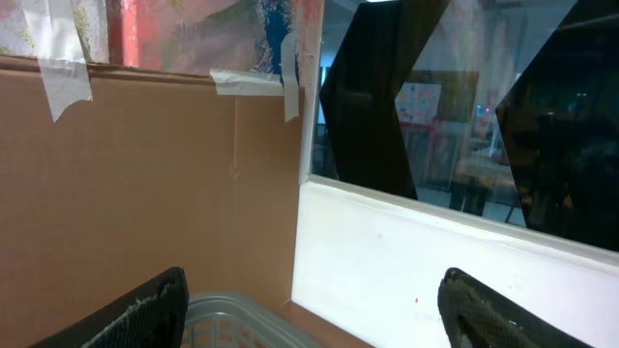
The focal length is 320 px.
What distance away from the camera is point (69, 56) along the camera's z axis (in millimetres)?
397

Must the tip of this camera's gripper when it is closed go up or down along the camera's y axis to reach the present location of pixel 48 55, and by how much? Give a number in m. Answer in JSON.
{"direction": "up", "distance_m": 0.180}

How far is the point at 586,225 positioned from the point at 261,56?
0.67 metres

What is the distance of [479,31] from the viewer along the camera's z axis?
1.908 ft

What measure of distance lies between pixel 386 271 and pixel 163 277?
711mm

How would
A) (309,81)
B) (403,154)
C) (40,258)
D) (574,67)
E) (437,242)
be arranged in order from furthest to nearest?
1. (309,81)
2. (403,154)
3. (437,242)
4. (574,67)
5. (40,258)

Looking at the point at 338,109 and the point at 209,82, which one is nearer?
the point at 209,82

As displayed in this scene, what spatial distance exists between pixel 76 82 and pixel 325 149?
551mm

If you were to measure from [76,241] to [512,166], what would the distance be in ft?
2.39

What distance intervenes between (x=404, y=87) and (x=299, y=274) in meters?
0.57

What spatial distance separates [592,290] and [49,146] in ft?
2.75

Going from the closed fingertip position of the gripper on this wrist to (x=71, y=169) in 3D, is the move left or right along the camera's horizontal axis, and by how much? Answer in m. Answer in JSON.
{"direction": "left", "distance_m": 0.323}

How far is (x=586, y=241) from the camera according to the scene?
1.741 ft

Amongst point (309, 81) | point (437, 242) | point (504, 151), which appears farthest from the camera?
point (309, 81)

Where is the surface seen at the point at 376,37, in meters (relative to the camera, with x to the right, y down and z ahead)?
(0.147, -0.308, 0.705)

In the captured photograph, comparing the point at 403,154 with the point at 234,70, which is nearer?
the point at 234,70

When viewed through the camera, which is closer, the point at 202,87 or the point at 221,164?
the point at 202,87

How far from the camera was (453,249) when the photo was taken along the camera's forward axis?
63.9cm

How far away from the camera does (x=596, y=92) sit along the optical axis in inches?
19.50

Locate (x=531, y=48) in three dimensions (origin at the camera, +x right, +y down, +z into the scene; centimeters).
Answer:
(38.0, -21.6, 53.6)

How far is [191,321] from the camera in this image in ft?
1.51

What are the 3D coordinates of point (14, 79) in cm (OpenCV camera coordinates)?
(-34.3, -10.9, 36.0)

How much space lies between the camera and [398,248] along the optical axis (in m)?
0.71

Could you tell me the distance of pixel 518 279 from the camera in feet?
1.89

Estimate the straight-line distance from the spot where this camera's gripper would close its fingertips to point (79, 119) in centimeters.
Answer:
45.8

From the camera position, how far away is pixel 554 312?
1.793 ft

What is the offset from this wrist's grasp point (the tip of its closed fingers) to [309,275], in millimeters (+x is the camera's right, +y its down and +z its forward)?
(-6, 251, 783)
